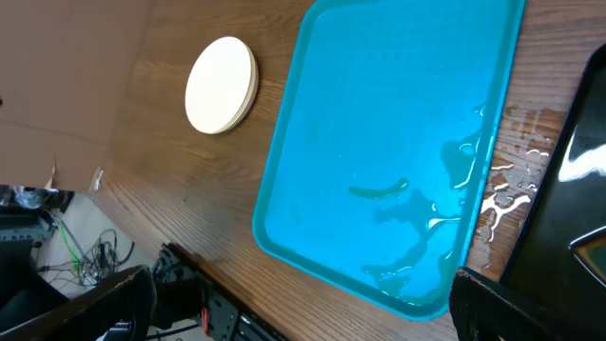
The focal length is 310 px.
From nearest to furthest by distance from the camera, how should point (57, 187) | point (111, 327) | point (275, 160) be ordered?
point (111, 327) → point (275, 160) → point (57, 187)

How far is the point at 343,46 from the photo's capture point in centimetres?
46.4

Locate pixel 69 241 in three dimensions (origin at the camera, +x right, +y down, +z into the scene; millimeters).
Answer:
(-1739, 529, 2268)

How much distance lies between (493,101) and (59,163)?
98.7cm

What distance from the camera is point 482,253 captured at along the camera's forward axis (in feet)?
1.061

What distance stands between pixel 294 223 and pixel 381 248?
0.137 metres

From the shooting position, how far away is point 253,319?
46.2 cm

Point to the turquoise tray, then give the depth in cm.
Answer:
(390,151), 39.7 cm

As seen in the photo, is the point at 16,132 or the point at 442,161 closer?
the point at 442,161

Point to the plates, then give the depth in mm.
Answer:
[222, 85], 596 mm

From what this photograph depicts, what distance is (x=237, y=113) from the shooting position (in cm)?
54.9

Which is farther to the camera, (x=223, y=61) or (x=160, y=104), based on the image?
(x=160, y=104)

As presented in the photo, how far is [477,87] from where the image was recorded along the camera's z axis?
35.1 centimetres

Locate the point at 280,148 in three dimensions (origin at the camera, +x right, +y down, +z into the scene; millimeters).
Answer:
(-37, -36, 498)

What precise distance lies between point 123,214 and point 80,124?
0.286 metres

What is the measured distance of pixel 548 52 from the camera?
32.0 centimetres

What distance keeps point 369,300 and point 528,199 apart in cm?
20.3

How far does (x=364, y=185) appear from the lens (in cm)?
40.9

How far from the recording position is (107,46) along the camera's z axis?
0.807 metres
